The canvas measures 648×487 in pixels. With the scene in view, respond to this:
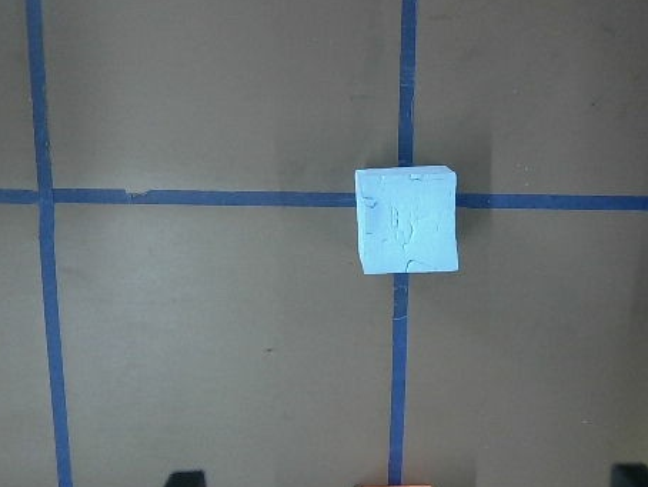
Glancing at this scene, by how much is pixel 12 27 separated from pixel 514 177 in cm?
34.4

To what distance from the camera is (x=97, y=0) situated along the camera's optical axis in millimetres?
433

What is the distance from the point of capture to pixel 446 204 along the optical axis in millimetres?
387

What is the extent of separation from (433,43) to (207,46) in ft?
0.48

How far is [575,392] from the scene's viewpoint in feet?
1.55

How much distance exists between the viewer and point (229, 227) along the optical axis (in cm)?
45.8

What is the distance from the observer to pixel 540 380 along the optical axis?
47.1cm

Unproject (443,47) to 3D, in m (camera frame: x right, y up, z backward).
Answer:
(0.077, 0.127, -0.428)

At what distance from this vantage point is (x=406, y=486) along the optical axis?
49.1 cm

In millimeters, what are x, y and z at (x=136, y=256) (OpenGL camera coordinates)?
(-129, -9, -466)

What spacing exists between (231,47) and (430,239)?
0.590 ft

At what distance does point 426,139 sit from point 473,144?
3.2cm

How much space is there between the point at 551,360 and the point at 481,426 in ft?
0.23

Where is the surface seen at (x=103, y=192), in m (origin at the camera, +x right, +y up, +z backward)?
(-0.149, 0.035, -0.458)

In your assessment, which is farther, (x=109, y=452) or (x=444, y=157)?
(x=109, y=452)

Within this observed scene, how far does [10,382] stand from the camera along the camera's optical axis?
0.49m

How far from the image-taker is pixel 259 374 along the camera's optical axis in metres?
0.48

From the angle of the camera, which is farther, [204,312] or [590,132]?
[204,312]

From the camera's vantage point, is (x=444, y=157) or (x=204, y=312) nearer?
(x=444, y=157)

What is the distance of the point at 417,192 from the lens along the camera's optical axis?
1.271 feet

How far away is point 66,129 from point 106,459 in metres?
0.24
